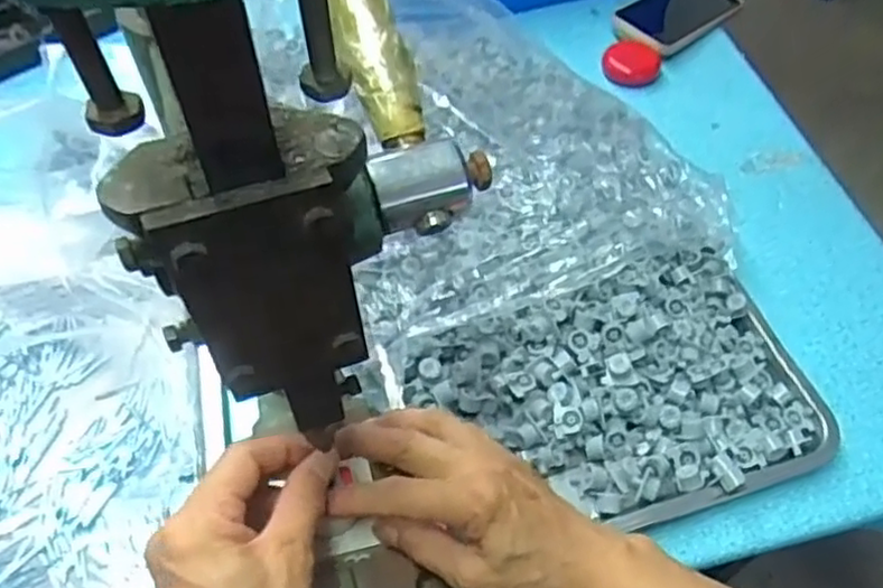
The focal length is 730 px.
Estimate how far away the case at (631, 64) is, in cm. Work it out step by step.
Endpoints: (601, 63), (661, 63)
Real size ≈ 6.0 cm
Size in pixels = 661 - 601 = 60 px
Distance from the camera = focal length · real size / size in pixels = 730 · 6.0 / 60 = 73.0 cm
